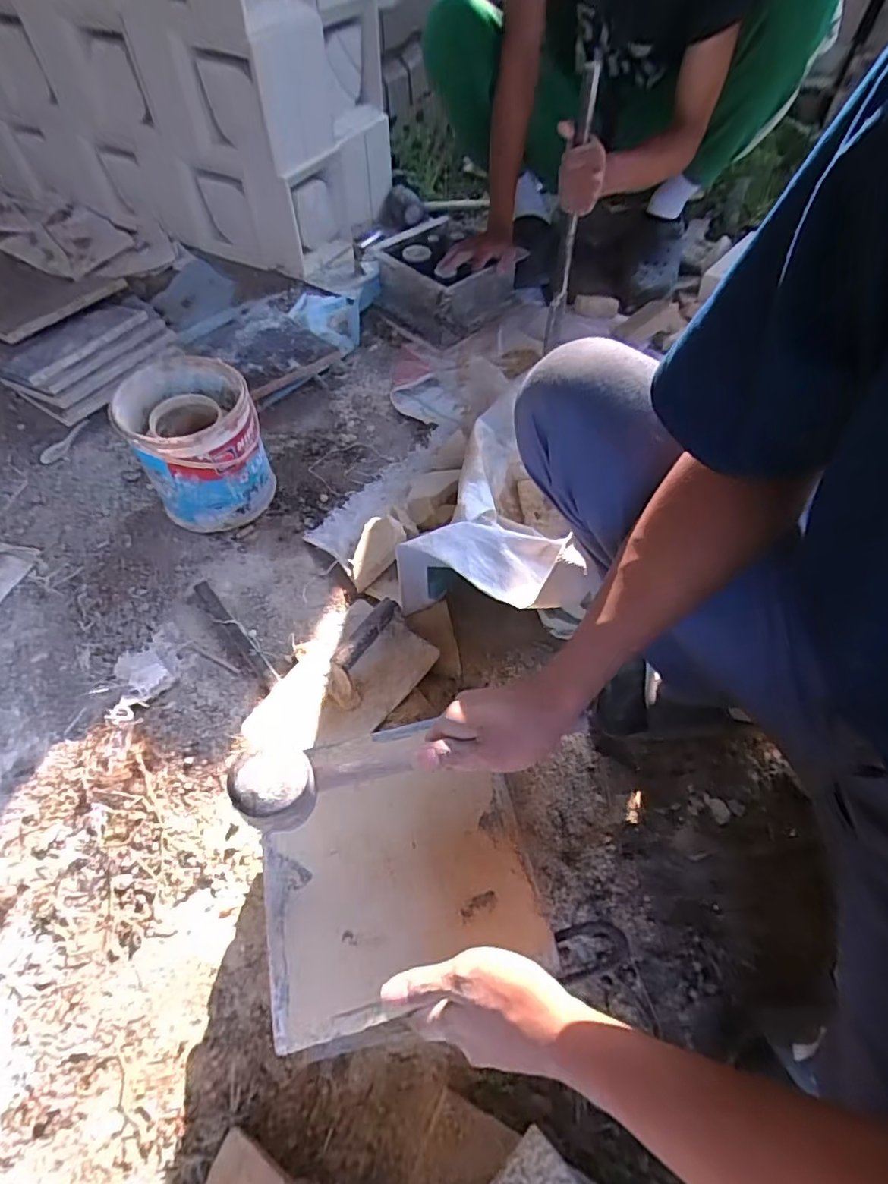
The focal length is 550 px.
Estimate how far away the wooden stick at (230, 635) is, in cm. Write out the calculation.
Opposite edges: (194, 586), (273, 683)
Physical size ≈ 17.5 cm
Apparent size = √((273 − 194)² + (683 − 586)²) = 125 px
Distance = focal length × physical size ÷ apparent size = 550 × 17.5 ÷ 125 = 77.0 cm
